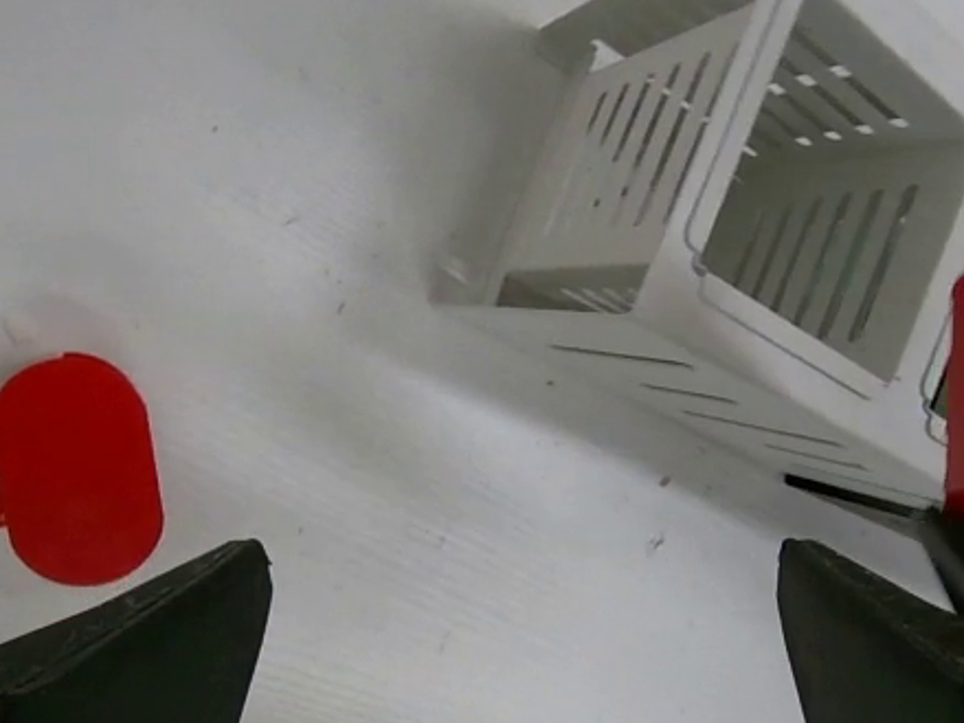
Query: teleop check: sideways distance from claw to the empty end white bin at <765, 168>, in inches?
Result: right 3.3 inches
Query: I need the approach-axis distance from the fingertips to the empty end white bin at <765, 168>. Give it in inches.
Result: 7.7 inches
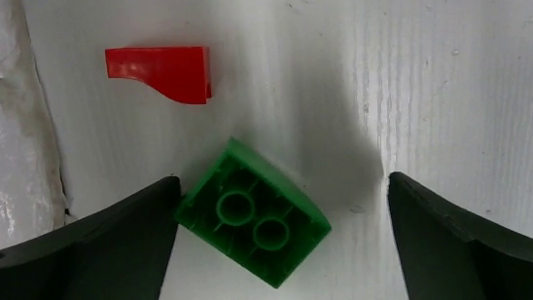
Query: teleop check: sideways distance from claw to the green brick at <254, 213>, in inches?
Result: left 0.4 inches
